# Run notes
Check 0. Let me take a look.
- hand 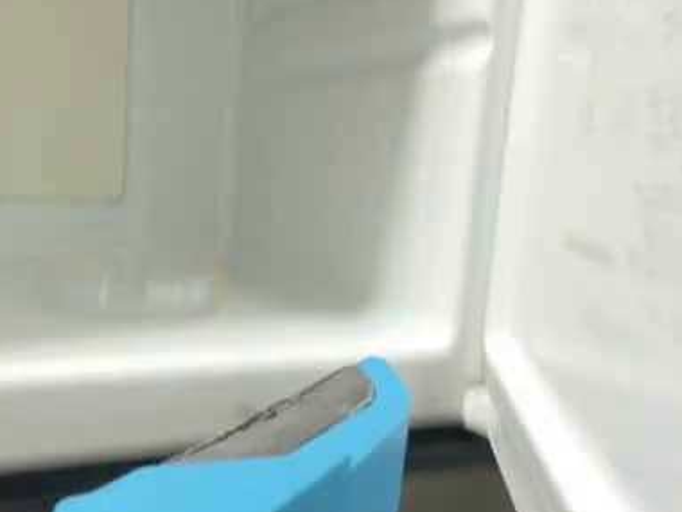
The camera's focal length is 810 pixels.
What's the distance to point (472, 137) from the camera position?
0.369 m
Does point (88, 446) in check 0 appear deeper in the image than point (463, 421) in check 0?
no
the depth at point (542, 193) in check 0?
0.346 m
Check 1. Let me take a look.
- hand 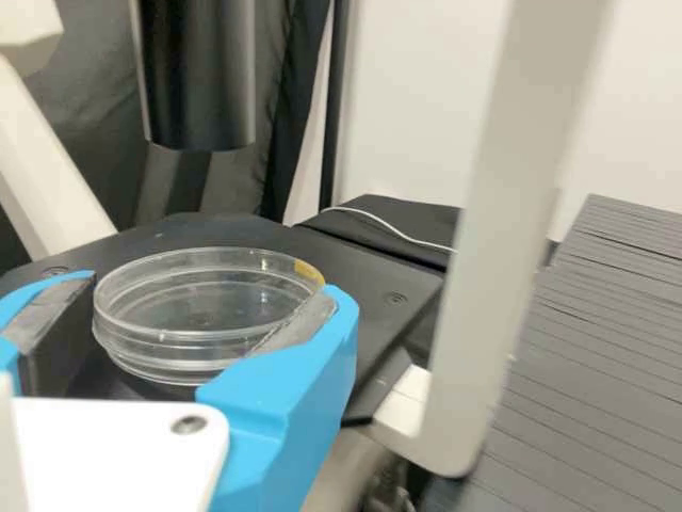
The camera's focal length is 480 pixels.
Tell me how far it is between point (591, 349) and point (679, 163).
0.563 m
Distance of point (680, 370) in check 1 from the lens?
0.286 m
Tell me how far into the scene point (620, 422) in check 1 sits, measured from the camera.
0.241 m
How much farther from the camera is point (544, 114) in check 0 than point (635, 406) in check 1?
0.099 m
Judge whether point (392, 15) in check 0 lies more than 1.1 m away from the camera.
no
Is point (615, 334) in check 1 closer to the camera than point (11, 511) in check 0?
no
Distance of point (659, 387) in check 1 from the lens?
0.269 m
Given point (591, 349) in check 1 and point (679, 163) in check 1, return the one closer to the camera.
point (591, 349) in check 1
